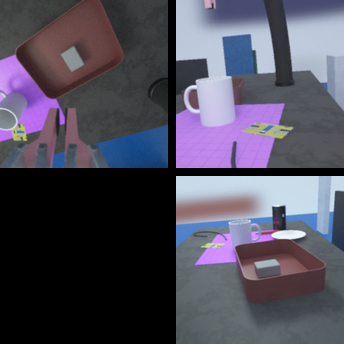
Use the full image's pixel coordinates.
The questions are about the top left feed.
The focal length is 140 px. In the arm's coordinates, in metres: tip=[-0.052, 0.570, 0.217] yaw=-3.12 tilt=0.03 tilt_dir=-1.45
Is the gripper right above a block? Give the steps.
Block: at (72, 58)
Spot straight below the gripper: (69, 56)
Error right in the picture ≈ 0.008 m
Error up in the picture ≈ -0.004 m
Picture right, in the arm's axes = (cos(yaw), sin(yaw)) = (cos(-3.12), sin(-3.12)) = (-1.000, -0.022)
Picture up, in the arm's axes = (-sin(yaw), cos(yaw)) = (0.022, -1.000)
Move = error right * picture right + error up * picture up = 0.008 * (-1.000, -0.022) + (-0.004) * (0.022, -1.000) = (-0.008, 0.004) m
New position = tip + move = (-0.052, 0.570) + (-0.008, 0.004) = (-0.060, 0.574) m
Length of the move = sqrt((-0.008)^2 + 0.004^2) = 0.009 m
Lined up (within 0.02 m)? 0.009 < 0.02, so yes
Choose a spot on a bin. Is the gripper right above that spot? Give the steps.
Bin: at (65, 34)
Spot straight below the gripper: (69, 56)
Error right in the picture ≈ -0.015 m
Error up in the picture ≈ 0.055 m
Picture right, in the arm's axes = (cos(yaw), sin(yaw)) = (cos(-3.12), sin(-3.12)) = (-1.000, -0.022)
Picture up, in the arm's axes = (-sin(yaw), cos(yaw)) = (0.022, -1.000)
Move = error right * picture right + error up * picture up = -0.015 * (-1.000, -0.022) + 0.055 * (0.022, -1.000) = (0.016, -0.055) m
New position = tip + move = (-0.052, 0.570) + (0.016, -0.055) = (-0.036, 0.515) m
Length of the move = sqrt(0.016^2 + (-0.055)^2) = 0.057 m
Lined up (within 0.02 m)? 0.057 >= 0.02, so no
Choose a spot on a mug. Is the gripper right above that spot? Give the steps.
Mug: at (10, 104)
Spot straight below the gripper: (69, 56)
Error right in the picture ≈ -0.173 m
Error up in the picture ≈ -0.134 m
Picture right, in the arm's axes = (cos(yaw), sin(yaw)) = (cos(-3.12), sin(-3.12)) = (-1.000, -0.022)
Picture up, in the arm's axes = (-sin(yaw), cos(yaw)) = (0.022, -1.000)
Move = error right * picture right + error up * picture up = -0.173 * (-1.000, -0.022) + (-0.134) * (0.022, -1.000) = (0.170, 0.138) m
New position = tip + move = (-0.052, 0.570) + (0.170, 0.138) = (0.118, 0.708) m
Length of the move = sqrt(0.170^2 + 0.138^2) = 0.219 m
Lined up (within 0.02 m)? 0.219 >= 0.02, so no
